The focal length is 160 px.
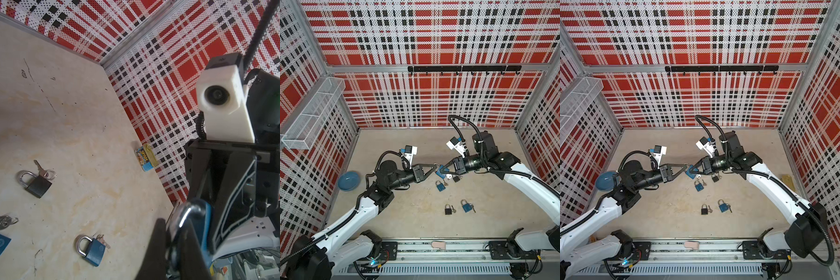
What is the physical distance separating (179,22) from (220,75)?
0.715 m

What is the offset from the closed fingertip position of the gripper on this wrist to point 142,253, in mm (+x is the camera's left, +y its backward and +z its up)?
(8, -363, -250)

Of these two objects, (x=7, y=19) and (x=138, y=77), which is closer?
(x=7, y=19)

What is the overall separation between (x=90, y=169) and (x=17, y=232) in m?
0.187

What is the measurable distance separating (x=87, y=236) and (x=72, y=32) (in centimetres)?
64.1

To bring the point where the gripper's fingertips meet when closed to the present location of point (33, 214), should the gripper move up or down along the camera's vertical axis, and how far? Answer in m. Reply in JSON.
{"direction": "down", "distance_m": 0.073}

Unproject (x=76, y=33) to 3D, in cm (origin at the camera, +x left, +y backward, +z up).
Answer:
(23.0, -65.5, 37.5)

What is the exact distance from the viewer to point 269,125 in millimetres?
175

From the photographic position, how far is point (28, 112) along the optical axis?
411 mm

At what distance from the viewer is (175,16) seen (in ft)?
2.201

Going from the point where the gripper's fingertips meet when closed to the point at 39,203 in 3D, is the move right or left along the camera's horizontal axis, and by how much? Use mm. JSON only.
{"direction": "left", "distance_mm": 199}

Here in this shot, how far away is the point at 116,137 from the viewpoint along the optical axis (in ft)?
2.036

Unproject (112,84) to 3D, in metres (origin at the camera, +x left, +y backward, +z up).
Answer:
(0.132, -0.858, 0.272)

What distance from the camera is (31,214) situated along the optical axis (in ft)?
1.060

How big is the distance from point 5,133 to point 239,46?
2.502 feet

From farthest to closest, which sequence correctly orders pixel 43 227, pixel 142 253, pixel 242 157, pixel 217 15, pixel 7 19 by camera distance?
pixel 217 15 → pixel 7 19 → pixel 142 253 → pixel 43 227 → pixel 242 157

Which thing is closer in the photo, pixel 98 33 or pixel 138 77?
pixel 98 33

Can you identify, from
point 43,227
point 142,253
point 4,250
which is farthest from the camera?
point 142,253

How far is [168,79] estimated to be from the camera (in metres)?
0.721

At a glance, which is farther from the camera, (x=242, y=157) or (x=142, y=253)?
(x=142, y=253)

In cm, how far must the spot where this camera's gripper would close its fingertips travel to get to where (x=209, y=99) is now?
10.0

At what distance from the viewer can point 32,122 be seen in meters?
0.406

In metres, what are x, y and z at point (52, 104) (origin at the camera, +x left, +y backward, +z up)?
(0.219, -0.470, 0.088)

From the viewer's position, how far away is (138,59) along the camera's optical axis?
2.544ft

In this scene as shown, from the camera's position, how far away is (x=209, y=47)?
622 millimetres

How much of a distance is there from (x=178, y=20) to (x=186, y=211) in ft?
2.624

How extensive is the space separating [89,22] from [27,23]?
0.604 ft
